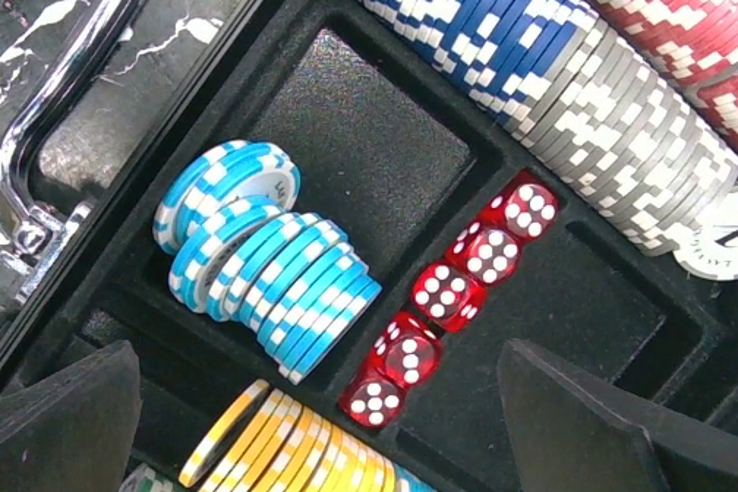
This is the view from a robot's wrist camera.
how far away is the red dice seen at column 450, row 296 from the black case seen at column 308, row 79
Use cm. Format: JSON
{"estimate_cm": 8.0}

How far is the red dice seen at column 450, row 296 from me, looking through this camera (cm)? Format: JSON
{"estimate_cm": 19.7}

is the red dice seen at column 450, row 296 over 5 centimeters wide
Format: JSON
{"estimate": false}

